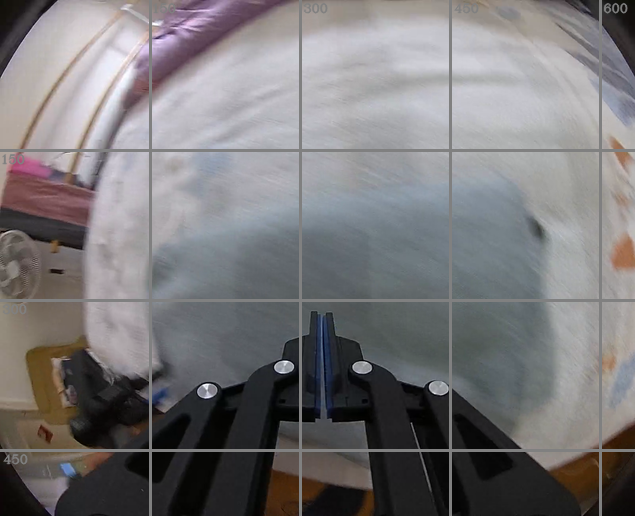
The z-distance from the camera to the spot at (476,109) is 7.1 in.
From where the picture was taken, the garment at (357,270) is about 8.5 in away.
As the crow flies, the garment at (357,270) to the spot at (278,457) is 10.1 in.
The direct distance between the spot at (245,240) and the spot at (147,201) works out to 11.9 in.
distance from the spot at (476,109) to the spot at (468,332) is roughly 8.9 in
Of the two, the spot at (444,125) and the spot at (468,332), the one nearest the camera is the spot at (468,332).
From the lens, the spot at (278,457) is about 9.1 in away.
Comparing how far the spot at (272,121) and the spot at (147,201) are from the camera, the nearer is the spot at (272,121).
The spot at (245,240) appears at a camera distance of 10.9 in.
